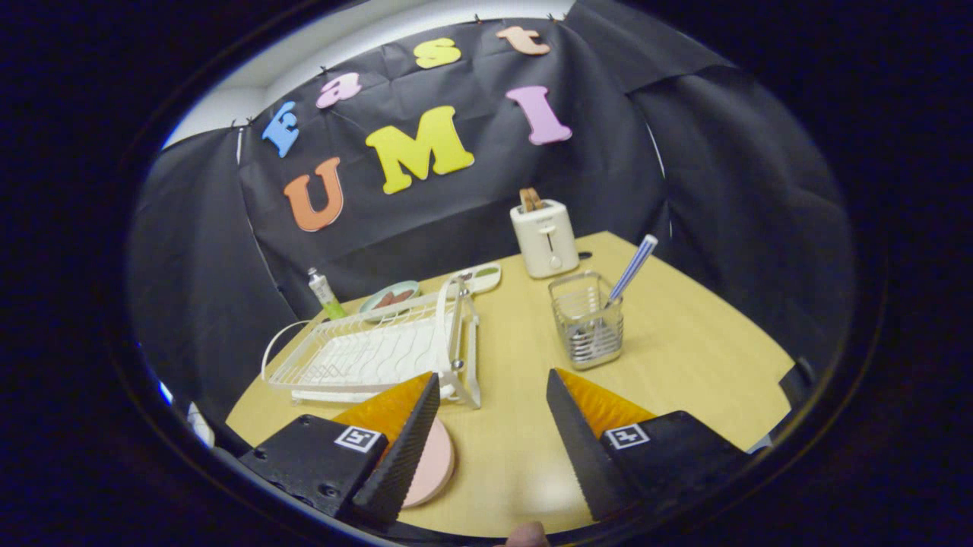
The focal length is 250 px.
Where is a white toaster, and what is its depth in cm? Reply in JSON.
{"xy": [542, 226], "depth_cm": 48.2}
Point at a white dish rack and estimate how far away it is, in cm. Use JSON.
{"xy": [359, 355], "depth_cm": 42.3}
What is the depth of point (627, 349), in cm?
26.8
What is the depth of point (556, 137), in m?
0.678
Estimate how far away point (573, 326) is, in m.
0.243
